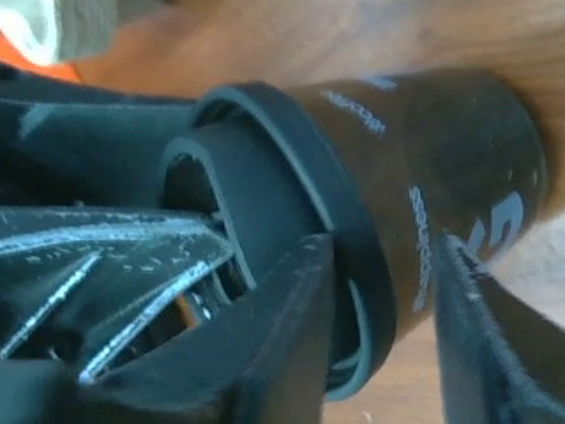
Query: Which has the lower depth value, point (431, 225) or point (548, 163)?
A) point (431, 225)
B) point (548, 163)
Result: A) point (431, 225)
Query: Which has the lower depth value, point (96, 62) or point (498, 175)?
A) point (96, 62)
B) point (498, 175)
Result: B) point (498, 175)
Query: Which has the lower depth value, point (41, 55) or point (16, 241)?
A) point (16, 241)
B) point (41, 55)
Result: A) point (16, 241)
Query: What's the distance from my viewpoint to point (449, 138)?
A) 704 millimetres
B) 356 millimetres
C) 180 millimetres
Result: C) 180 millimetres
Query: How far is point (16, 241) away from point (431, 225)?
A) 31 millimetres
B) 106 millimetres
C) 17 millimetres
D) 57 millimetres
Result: B) 106 millimetres
